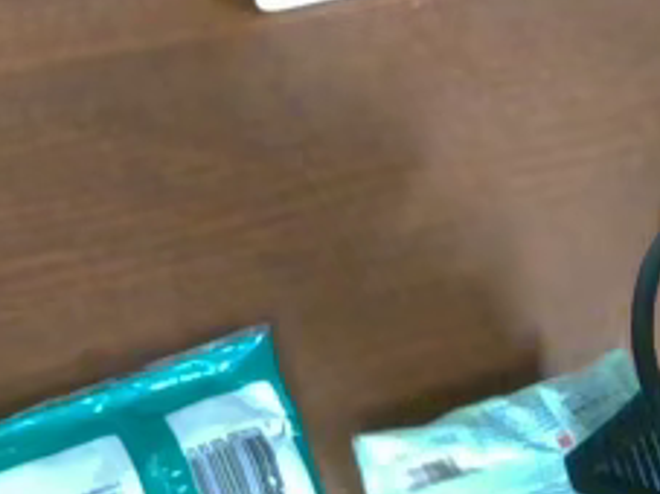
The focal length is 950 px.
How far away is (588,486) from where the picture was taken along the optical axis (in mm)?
368

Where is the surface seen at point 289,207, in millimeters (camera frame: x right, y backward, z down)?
(-19, -428, -17)

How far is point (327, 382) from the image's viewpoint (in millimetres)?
411

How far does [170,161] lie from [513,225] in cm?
16.5

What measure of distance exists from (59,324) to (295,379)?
0.336ft

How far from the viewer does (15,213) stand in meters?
0.378

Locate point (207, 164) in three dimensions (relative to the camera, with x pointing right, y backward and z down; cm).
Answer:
(-5.5, -41.9, -3.7)

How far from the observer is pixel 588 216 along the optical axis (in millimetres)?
487

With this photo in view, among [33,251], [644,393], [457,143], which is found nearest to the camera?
[644,393]

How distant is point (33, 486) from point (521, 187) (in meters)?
0.270

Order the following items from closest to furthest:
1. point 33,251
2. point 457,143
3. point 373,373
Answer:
point 33,251, point 373,373, point 457,143

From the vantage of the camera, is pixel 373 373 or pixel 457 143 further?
pixel 457 143

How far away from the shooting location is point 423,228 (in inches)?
17.73

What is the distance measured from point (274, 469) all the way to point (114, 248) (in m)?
0.112

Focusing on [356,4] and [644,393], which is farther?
[356,4]

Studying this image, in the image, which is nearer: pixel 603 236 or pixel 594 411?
pixel 594 411

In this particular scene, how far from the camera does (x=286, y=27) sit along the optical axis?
1.490 feet

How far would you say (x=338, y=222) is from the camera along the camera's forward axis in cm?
43.5

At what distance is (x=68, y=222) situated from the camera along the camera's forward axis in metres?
0.386

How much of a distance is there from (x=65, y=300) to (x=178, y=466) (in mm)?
82

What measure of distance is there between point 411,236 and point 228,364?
11.3cm

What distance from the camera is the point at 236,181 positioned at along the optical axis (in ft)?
1.383

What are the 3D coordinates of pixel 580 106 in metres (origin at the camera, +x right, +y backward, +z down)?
(0.119, -0.505, -0.069)
